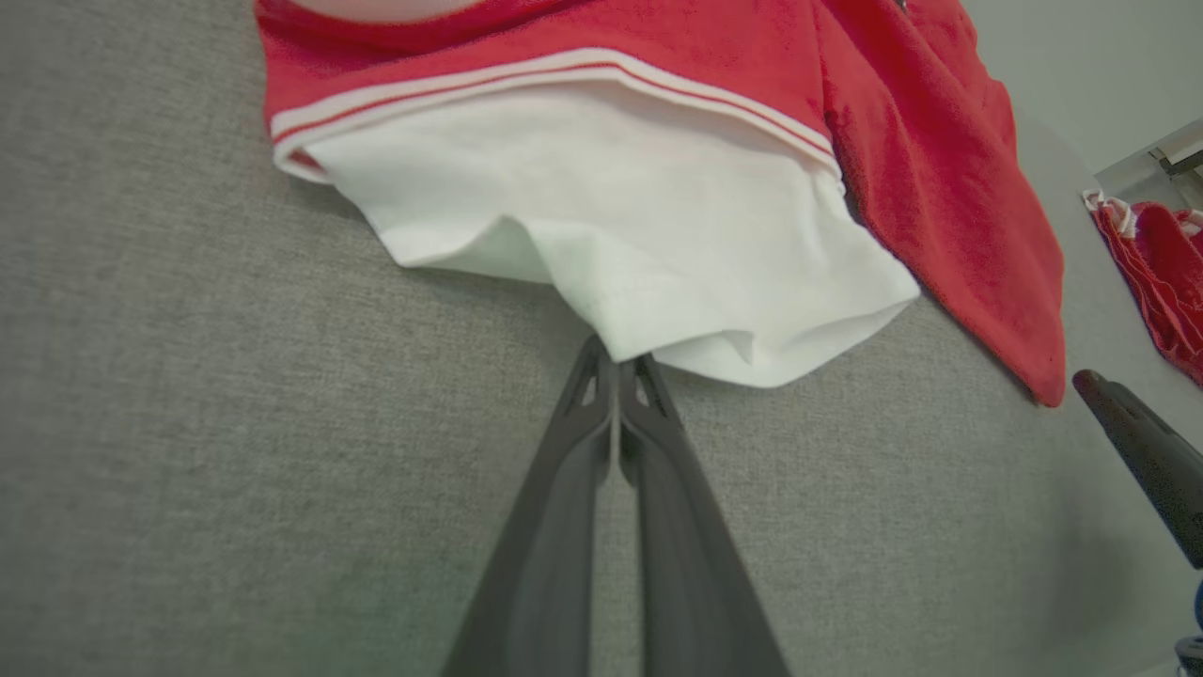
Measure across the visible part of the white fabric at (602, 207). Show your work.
Real span ≈ 14.2 cm
Endpoints: (397, 116), (878, 329)
Span in pixels = √((878 - 397)² + (329 - 116)²) = 526 px
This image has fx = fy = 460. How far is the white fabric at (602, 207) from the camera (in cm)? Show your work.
Distance from the camera = focal length · real span / span in pixels = 460 · 14.2 / 526 = 12.4 cm
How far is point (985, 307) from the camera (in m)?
0.20
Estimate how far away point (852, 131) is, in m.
0.16
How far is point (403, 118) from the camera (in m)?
0.10
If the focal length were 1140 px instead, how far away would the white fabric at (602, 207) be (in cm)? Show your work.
Distance from the camera = focal length · real span / span in pixels = 1140 · 14.2 / 526 = 30.8 cm
